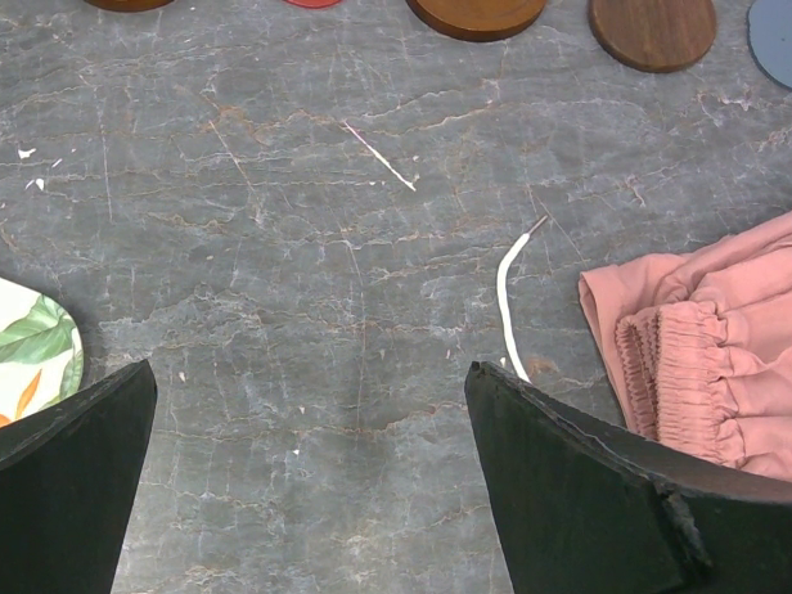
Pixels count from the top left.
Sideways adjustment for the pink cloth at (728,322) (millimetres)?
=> right by 225 millimetres
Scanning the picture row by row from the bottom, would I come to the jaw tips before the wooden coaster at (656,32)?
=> yep
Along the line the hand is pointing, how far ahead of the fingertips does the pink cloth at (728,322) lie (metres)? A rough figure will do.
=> 0.10 metres
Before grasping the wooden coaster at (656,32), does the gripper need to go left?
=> nope
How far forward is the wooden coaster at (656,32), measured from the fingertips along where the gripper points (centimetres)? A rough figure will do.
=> 32 centimetres
